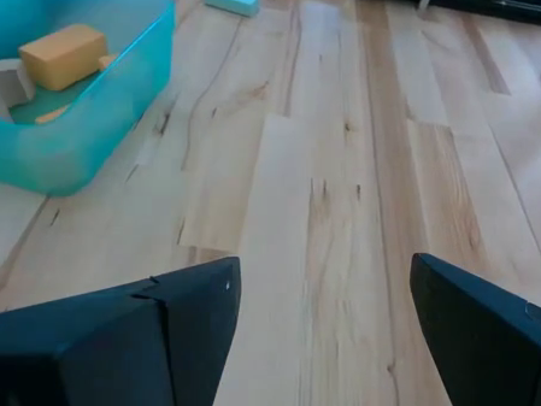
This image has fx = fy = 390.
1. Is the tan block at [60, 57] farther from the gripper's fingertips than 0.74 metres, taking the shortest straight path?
No
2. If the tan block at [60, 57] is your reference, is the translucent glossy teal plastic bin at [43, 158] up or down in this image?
Down
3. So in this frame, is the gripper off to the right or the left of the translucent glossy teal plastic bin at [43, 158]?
Right
